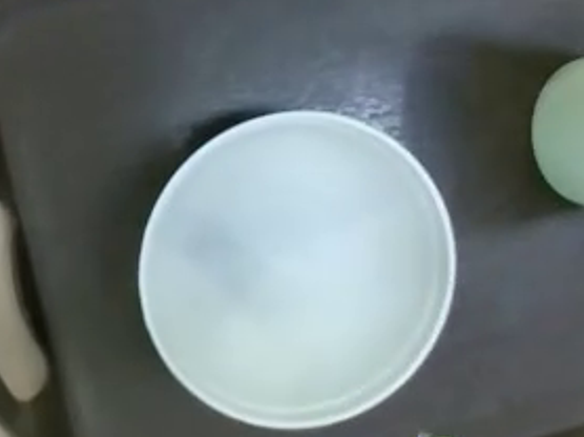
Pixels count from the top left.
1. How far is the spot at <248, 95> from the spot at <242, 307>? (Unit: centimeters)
8.9
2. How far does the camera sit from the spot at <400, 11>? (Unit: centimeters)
33.0
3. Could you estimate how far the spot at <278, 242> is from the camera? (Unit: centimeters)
31.8
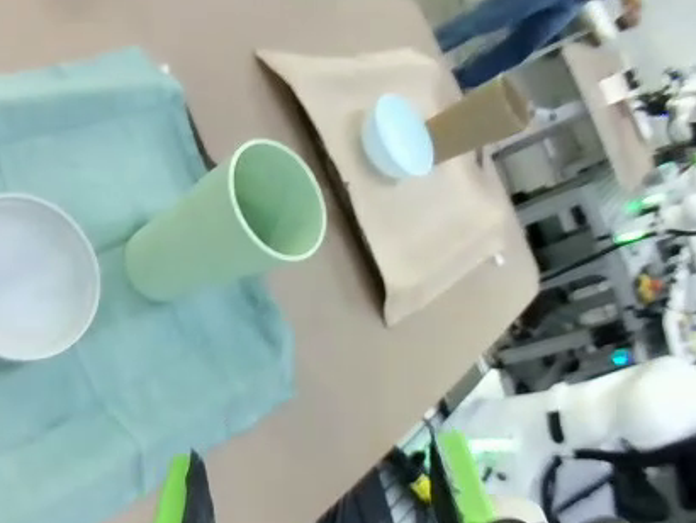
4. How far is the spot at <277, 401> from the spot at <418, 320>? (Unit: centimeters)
31.8
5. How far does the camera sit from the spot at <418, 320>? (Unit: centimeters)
87.6
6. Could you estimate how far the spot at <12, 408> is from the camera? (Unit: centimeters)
38.6
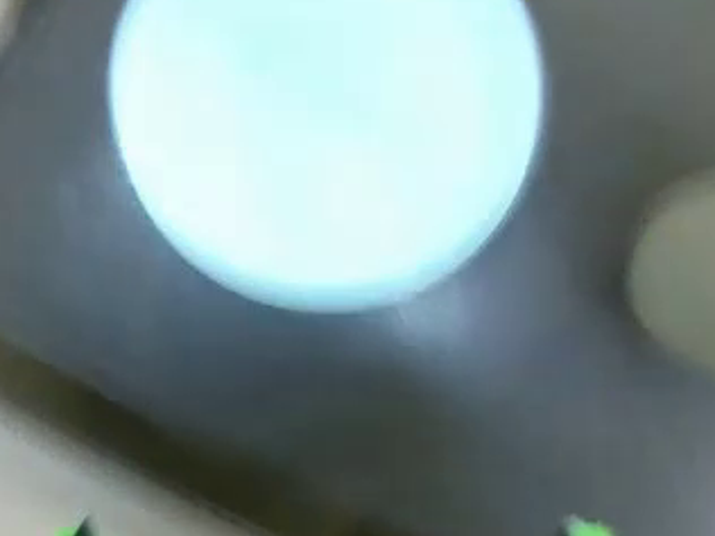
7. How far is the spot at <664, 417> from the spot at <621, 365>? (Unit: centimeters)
2.7
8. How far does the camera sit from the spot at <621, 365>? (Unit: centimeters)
27.9
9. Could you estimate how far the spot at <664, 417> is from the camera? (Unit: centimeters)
28.2
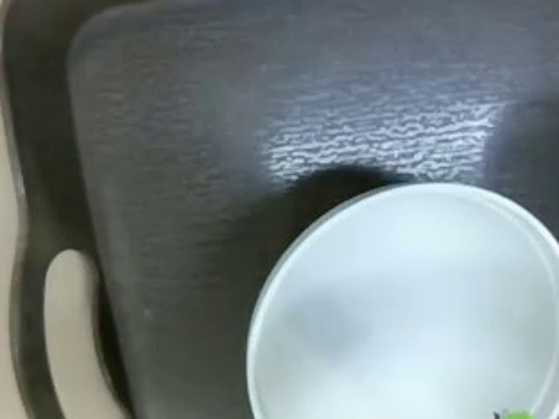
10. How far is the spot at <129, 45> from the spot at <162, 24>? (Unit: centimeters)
1.4
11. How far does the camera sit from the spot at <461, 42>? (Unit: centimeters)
24.8
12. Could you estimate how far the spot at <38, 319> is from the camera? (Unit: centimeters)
23.0
